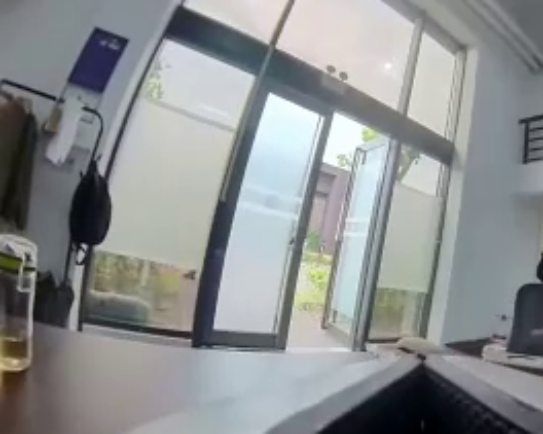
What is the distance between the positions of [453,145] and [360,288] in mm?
2222

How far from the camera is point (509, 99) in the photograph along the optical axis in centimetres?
347.3

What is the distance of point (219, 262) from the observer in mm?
2768

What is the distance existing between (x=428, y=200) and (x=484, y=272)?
4.054ft

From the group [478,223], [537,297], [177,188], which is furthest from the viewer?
[478,223]

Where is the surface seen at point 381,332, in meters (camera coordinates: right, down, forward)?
(1.132, 1.309, 3.220)

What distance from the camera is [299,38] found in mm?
2977

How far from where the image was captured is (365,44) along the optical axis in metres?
3.177

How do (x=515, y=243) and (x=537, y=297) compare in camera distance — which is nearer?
(x=537, y=297)

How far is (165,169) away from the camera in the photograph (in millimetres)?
2716

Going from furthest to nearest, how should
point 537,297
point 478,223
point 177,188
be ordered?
point 478,223 → point 177,188 → point 537,297

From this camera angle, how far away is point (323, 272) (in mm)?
3399

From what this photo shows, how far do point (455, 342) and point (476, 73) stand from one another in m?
3.654

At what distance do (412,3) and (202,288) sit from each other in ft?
13.553

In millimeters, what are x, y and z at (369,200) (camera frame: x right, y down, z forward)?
(1041, -178, 3299)

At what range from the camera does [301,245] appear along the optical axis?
117.15 inches

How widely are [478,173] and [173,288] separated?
3578mm

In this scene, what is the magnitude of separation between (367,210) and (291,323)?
1438mm

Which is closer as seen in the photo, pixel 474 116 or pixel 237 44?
pixel 237 44

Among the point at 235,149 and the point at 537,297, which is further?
the point at 235,149

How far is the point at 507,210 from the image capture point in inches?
133.84

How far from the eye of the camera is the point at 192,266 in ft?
9.067

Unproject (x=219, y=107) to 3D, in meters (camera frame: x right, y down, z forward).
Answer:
(-0.498, -0.943, 2.830)
